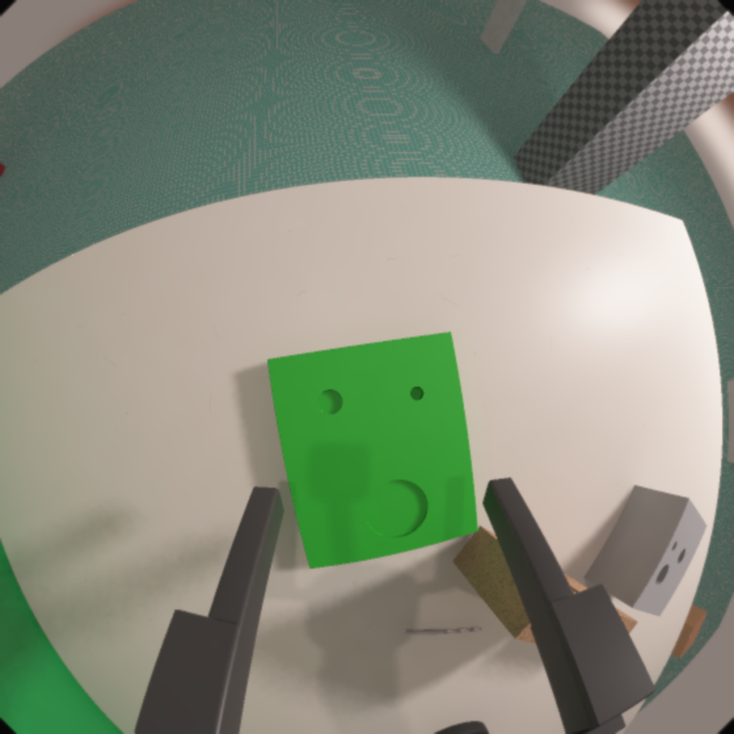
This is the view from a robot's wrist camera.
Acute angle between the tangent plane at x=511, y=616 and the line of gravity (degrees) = 0
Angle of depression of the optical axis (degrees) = 82
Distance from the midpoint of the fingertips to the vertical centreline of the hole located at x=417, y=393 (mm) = 61
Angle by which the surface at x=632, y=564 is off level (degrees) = 90
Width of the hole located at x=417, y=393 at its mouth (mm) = 10
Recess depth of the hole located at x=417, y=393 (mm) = 6
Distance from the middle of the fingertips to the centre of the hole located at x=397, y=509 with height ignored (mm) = 36
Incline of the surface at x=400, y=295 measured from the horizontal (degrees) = 0
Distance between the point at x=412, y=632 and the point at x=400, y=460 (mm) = 168
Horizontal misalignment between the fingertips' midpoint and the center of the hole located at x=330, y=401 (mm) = 52
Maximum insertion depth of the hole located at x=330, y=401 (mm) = 4
